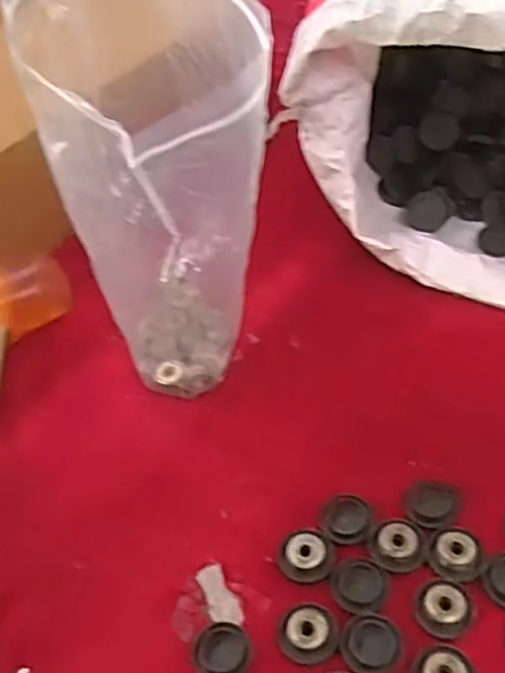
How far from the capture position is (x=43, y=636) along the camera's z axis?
0.431 m

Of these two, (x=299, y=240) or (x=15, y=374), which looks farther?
(x=299, y=240)

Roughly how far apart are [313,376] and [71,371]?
18.2 cm

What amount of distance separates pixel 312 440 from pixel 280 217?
0.200 meters

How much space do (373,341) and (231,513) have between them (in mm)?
177

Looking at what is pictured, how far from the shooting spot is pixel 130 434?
52.1cm

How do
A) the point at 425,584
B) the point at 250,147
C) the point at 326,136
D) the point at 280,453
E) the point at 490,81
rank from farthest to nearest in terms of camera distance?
1. the point at 490,81
2. the point at 326,136
3. the point at 280,453
4. the point at 425,584
5. the point at 250,147

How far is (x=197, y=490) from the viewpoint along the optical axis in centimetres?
49.4

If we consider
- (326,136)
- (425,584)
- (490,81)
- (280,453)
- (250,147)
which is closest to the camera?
(250,147)

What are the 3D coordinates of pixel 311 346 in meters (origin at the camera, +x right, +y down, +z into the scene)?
(0.045, 0.007, 0.573)

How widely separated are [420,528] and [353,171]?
0.921 ft

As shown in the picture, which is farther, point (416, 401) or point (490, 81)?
point (490, 81)

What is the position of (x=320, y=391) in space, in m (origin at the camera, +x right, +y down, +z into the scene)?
(0.050, 0.040, 0.547)

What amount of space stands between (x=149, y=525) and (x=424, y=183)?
363mm

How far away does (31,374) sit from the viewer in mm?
556

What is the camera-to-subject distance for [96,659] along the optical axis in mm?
423

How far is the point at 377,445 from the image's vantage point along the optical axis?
512 mm

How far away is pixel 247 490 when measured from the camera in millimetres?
496

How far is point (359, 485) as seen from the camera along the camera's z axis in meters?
0.486

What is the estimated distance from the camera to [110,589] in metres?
0.447

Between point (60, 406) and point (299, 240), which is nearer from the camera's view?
point (60, 406)

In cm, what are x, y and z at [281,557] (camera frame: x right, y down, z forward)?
(1.8, 13.4, 45.3)

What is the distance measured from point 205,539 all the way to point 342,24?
0.363 m
